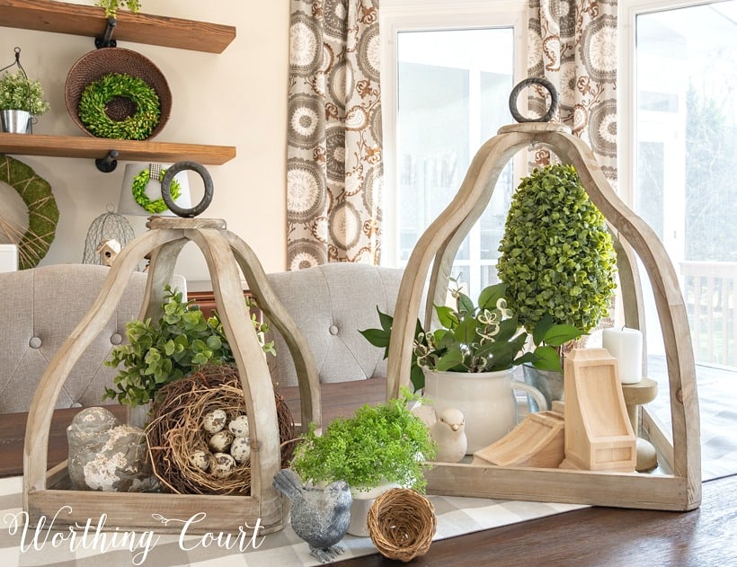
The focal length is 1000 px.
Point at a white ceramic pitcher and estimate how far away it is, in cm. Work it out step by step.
Pixel: (480, 402)
Opposite edges: (425, 387), (546, 409)
Size in the image = sqrt((546 - 425)^2 + (409 - 387)^2) = 123 px
Physical size ≈ 17.4 cm
Depth = focal length * physical size / size in the image = 1000 * 17.4 / 123 = 141.5 cm
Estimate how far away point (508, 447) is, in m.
1.37
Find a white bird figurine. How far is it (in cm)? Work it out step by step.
Pixel: (449, 436)
Opposite edges: (448, 408), (450, 462)
Size in the image = sqrt((450 - 448)^2 + (462 - 408)^2) = 54 px
Physical size ≈ 7.3 cm
Depth = focal length * physical size / size in the image = 1000 * 7.3 / 54 = 135.2 cm
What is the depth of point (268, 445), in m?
1.23
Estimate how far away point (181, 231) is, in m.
1.34
